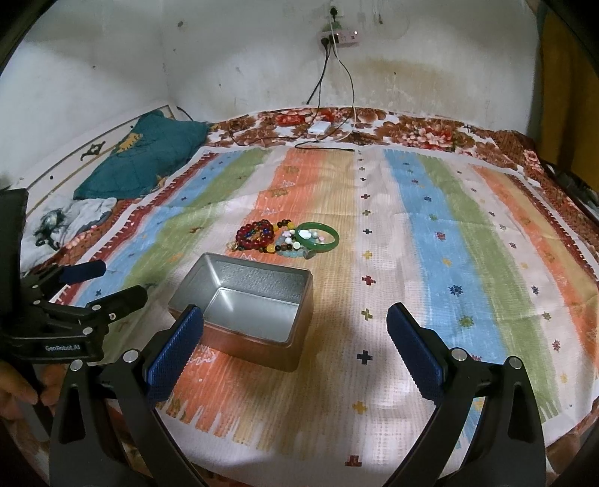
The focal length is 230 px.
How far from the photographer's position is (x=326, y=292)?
11.81 inches

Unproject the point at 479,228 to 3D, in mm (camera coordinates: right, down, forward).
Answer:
(371, -35, 367)

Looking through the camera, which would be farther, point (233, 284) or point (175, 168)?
point (175, 168)

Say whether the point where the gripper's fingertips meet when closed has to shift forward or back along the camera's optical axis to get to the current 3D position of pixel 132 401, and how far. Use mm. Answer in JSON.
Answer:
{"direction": "back", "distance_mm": 87}

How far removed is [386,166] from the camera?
0.595 m

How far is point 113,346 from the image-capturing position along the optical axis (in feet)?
0.738

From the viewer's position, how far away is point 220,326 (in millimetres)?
197

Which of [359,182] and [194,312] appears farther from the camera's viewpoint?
[359,182]

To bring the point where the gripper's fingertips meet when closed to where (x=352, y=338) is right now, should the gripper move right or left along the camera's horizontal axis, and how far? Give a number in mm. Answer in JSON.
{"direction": "right", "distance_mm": 59}

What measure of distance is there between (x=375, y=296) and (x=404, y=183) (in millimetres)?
366

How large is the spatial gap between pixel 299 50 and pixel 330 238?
982 millimetres

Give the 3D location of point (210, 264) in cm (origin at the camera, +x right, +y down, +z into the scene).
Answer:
(-11.5, 2.4, 28.3)

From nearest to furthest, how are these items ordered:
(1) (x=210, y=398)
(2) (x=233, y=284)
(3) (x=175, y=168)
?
1. (1) (x=210, y=398)
2. (2) (x=233, y=284)
3. (3) (x=175, y=168)

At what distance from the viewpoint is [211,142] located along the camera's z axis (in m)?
0.904

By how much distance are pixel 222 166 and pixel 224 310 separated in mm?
552

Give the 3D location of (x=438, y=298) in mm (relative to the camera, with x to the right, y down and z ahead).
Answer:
(191, 72, 267)

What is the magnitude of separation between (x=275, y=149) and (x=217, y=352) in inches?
26.35

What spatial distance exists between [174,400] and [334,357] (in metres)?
0.185

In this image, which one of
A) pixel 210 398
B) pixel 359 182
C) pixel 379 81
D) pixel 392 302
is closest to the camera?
pixel 210 398

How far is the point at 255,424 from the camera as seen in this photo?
16.6 centimetres

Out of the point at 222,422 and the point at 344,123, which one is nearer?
the point at 222,422

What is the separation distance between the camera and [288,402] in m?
0.186

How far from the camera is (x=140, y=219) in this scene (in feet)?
1.614

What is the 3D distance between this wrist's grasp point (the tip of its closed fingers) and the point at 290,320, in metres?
0.152

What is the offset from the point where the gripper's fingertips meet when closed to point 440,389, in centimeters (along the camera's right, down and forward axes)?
(4.6, 1.1, -7.5)

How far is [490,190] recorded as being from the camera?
491 mm

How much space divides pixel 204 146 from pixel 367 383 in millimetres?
1012
